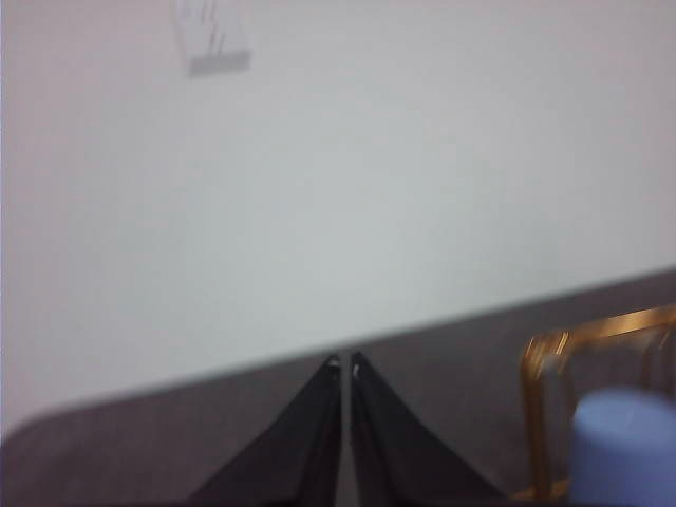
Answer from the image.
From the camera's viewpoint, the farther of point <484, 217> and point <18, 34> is point <484, 217>.
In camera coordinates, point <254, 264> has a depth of seven hundred twenty-five millimetres.
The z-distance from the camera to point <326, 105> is seven hundred five millimetres.
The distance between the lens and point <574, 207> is eight hundred fourteen millimetres.
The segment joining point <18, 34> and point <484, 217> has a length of seven hundred four millimetres.
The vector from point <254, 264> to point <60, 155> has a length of two hundred ninety-six millimetres.
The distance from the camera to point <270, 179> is seven hundred eight millimetres.
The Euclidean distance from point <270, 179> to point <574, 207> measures five hundred eight millimetres.
